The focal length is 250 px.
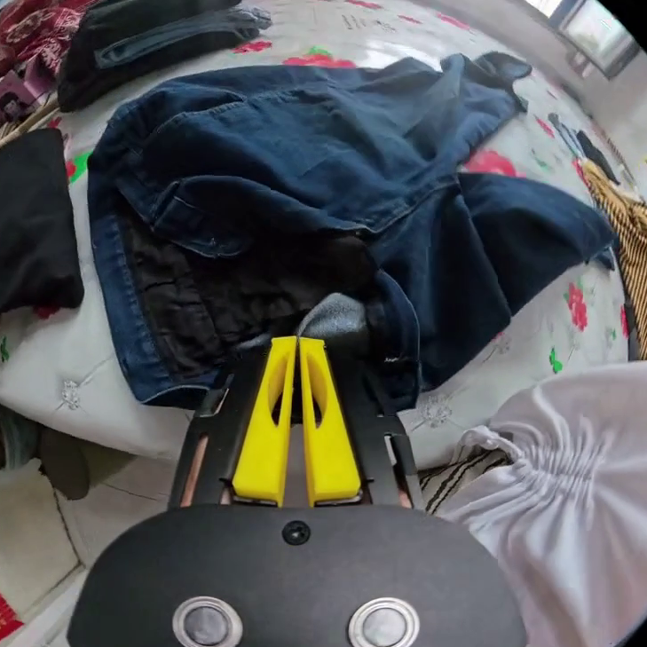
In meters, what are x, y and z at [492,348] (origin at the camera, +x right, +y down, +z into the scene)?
(0.177, 0.023, 0.229)

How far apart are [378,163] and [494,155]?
0.236 metres

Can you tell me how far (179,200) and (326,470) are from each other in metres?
0.229

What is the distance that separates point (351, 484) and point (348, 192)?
215mm

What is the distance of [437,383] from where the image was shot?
0.649ft

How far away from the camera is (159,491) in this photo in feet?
2.540

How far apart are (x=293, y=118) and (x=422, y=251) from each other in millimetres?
209

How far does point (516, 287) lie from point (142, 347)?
0.310 m

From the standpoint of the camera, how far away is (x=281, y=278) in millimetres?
194

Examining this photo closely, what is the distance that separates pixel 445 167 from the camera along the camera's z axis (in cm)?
19.7

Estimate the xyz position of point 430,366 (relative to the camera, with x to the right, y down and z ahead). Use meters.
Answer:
(0.089, 0.035, 0.196)

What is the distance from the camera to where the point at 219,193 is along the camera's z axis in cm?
17.9

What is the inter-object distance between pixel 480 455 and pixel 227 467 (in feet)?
0.829

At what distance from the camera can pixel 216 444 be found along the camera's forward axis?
65 millimetres

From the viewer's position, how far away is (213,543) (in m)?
0.037

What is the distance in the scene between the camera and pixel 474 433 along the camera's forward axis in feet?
0.656

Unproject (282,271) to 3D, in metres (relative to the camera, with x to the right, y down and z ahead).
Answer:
(-0.032, -0.042, 0.196)

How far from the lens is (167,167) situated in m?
0.184
